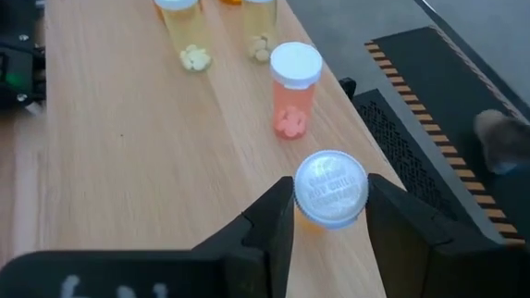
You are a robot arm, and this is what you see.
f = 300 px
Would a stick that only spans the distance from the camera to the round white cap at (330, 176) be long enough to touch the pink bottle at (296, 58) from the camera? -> no
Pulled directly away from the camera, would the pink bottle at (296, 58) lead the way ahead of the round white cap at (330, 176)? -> yes
